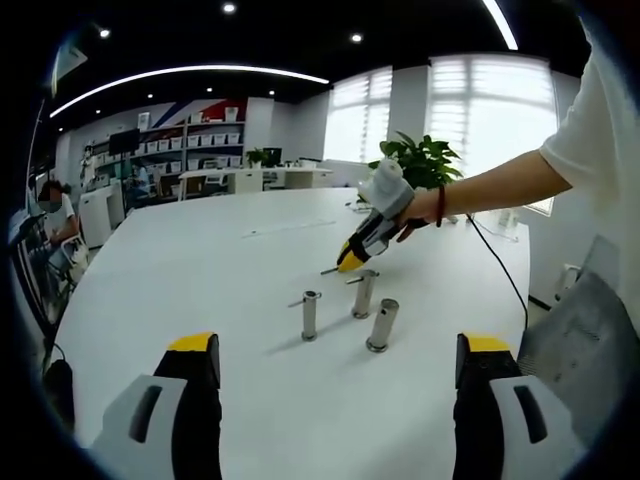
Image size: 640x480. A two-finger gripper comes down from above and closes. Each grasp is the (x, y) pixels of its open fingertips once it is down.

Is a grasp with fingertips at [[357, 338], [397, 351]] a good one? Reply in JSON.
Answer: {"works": false, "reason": "misses"}

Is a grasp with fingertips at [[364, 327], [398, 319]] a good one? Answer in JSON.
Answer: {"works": true}

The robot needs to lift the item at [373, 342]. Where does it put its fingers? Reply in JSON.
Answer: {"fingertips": [[365, 320], [401, 330]]}

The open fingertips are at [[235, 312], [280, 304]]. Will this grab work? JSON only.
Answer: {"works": false, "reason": "misses"}

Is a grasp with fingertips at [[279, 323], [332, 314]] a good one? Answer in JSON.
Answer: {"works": true}

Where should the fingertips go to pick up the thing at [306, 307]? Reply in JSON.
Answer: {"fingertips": [[276, 320], [333, 312]]}

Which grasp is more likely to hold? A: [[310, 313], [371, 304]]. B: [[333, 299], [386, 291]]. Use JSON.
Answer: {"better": "B", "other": "slips"}

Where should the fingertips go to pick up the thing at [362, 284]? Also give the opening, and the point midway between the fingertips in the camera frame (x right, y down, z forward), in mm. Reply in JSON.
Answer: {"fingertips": [[335, 298], [382, 290]], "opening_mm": 66, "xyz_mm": [33, 64, 262]}

